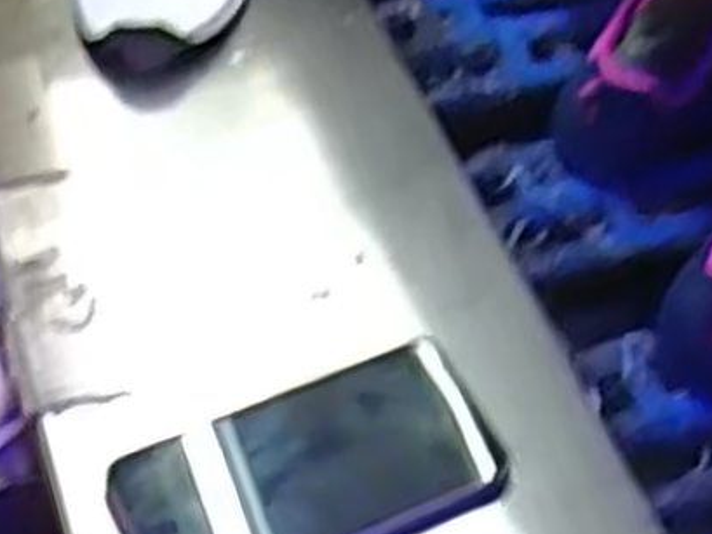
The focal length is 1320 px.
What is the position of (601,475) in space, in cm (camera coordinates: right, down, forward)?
(10.7, 9.1, 58.0)

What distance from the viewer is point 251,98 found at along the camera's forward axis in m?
0.726

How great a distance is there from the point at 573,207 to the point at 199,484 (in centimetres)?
29.6

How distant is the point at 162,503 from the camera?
547 millimetres

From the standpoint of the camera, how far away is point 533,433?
1.925ft

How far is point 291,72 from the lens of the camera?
0.737 metres

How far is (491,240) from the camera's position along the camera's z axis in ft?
2.125

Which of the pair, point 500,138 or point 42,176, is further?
point 500,138

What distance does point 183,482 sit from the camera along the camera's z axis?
55.7 centimetres

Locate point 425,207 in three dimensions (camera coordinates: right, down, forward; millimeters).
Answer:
(35, -30, 667)

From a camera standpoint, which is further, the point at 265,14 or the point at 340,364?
the point at 265,14

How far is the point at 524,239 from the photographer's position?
29.01 inches

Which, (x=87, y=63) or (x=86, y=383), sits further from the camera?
(x=87, y=63)

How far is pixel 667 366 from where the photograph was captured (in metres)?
0.681

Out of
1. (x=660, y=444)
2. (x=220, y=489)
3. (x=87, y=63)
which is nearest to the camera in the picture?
(x=220, y=489)

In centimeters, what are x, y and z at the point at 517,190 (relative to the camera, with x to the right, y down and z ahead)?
(9.2, -4.4, 75.5)

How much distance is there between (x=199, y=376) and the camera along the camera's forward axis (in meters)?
0.591

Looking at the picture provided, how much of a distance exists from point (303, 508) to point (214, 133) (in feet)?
0.780

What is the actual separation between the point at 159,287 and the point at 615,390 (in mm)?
234

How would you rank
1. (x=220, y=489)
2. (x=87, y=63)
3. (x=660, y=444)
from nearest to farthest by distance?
1. (x=220, y=489)
2. (x=660, y=444)
3. (x=87, y=63)

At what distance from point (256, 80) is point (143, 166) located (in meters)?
0.090

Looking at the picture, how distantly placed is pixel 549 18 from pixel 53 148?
347 millimetres

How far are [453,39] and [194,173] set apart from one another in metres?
0.236
